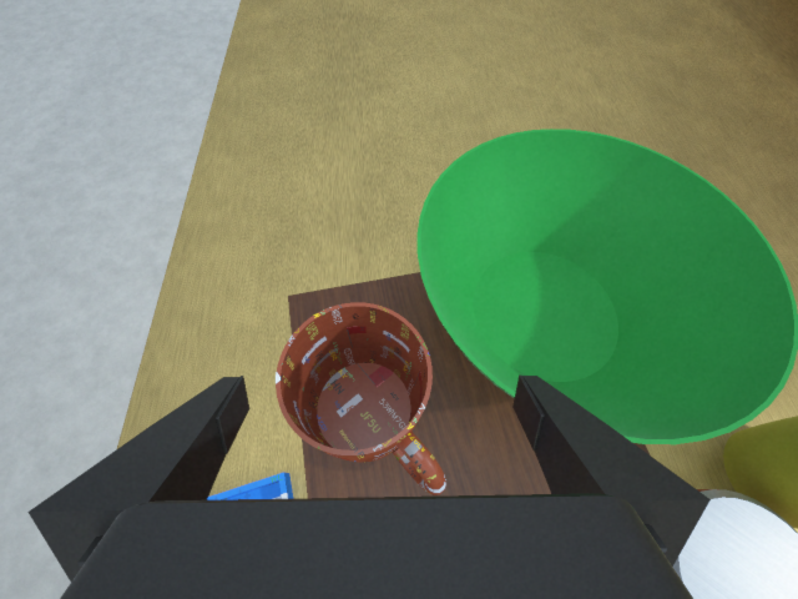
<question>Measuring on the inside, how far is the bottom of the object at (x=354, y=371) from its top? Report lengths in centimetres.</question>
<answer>8.3</answer>
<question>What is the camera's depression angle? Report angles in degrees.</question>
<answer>62</answer>
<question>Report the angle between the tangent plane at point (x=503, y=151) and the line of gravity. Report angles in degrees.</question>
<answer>20</answer>
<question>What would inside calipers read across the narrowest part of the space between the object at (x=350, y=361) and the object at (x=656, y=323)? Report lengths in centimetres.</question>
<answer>1.5</answer>
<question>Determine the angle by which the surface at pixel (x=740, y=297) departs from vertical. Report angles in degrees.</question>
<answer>26</answer>
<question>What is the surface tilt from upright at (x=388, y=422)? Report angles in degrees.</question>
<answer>90</answer>
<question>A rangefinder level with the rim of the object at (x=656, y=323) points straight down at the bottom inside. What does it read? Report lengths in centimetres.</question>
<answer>8.3</answer>
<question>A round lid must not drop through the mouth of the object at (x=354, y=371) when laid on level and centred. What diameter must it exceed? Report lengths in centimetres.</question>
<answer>6.9</answer>
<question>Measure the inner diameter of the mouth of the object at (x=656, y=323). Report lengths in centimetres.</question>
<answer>21.4</answer>
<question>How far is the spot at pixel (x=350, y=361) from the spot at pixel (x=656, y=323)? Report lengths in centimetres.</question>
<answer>22.3</answer>
